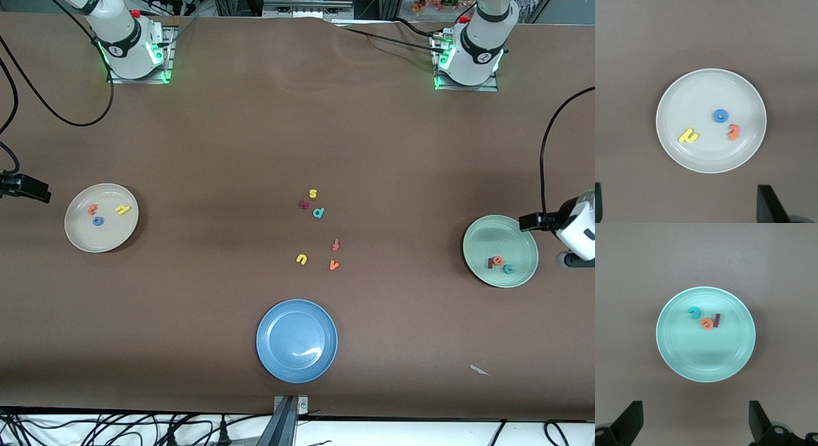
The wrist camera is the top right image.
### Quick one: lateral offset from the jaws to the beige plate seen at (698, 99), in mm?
Roughly 13 mm right.

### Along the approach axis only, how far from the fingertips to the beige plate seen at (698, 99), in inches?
It's 12.8 in.

